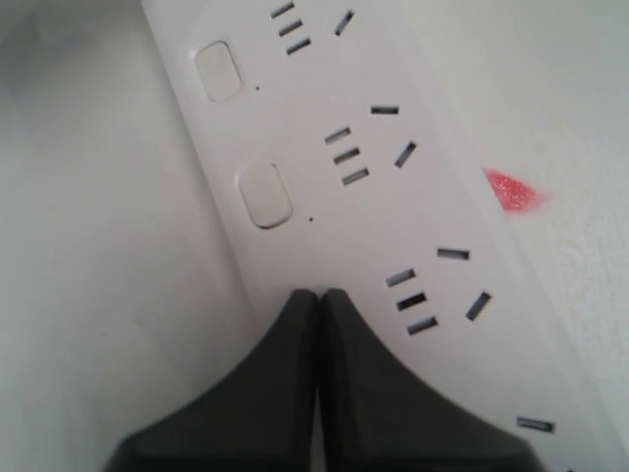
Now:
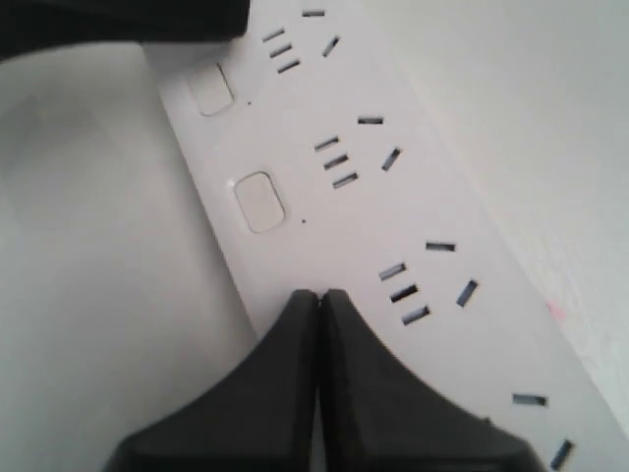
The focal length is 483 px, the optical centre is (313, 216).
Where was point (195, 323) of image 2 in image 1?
[173, 207]
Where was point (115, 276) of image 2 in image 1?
[94, 167]
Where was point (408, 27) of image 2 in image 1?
out of view
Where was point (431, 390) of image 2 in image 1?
on the gripper
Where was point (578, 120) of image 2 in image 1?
out of view
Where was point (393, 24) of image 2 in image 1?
out of view
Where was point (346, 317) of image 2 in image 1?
on the gripper
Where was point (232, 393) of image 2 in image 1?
on the gripper
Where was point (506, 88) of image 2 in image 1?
out of view
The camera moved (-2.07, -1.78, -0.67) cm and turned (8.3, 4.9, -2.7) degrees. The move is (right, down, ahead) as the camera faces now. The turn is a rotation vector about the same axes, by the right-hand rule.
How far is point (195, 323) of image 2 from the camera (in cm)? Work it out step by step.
Same point in image 1: (173, 207)
Lens distortion: small
Without the rotation = (173, 207) rotated by (-8.3, -4.9, 2.7) degrees = (125, 270)
Shift in x = 125 - 195 = -70 px
Pixels from centre = 125 - 313 = -188 px
Depth = (focal length * move right - pixels from centre * move ahead) / shift = (483 * (-2.07) - (-188) * (-0.67)) / (-70) = (-999.81 - 125.96) / (-70) = -1125.77 / (-70) = 16.1 cm
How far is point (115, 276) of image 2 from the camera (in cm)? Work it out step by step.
Same point in image 1: (94, 167)
Lens distortion: small
Without the rotation = (94, 167) rotated by (-8.3, -4.9, 2.7) degrees = (45, 225)
Shift in x = 45 - 115 = -70 px
Pixels from centre = 45 - 313 = -268 px
Depth = (focal length * move right - pixels from centre * move ahead) / shift = (483 * (-2.07) - (-268) * (-0.67)) / (-70) = (-999.81 - 179.56) / (-70) = -1179.37 / (-70) = 16.8 cm
